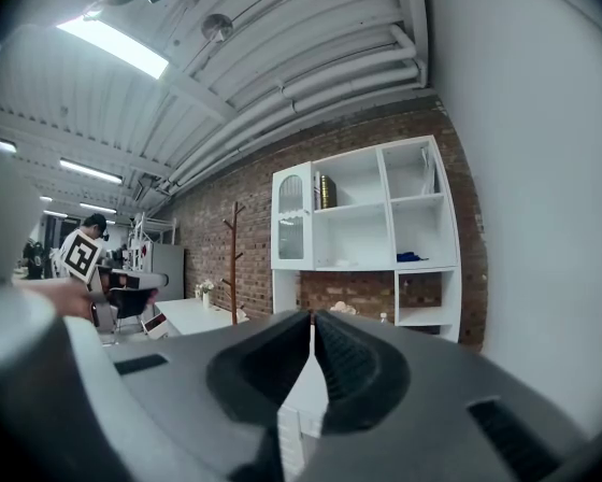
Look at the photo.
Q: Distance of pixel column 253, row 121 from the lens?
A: 1.42 m
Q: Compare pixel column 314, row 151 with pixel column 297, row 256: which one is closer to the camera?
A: Pixel column 297, row 256
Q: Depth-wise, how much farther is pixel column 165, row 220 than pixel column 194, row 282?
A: 1.10 m
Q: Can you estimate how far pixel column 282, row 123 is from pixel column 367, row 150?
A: 1.02 m
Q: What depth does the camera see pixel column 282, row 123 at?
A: 1.35 m
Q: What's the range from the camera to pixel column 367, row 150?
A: 0.77 m
